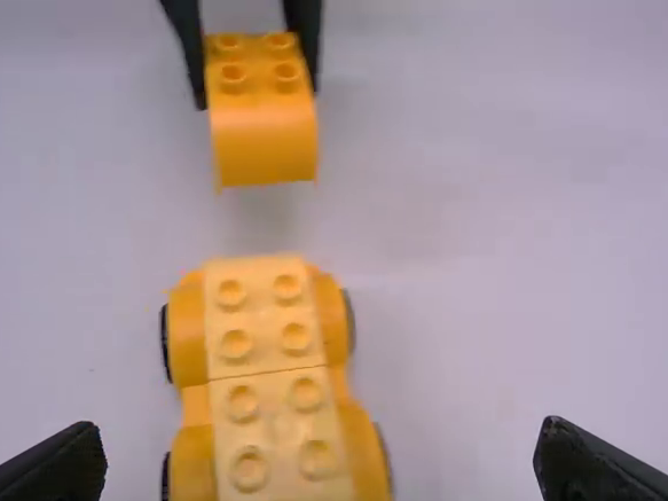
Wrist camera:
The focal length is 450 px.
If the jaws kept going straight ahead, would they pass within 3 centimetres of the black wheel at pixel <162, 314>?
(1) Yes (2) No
2
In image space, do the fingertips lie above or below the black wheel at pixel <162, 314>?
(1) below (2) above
1
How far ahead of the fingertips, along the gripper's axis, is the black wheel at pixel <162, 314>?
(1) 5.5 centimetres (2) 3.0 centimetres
1
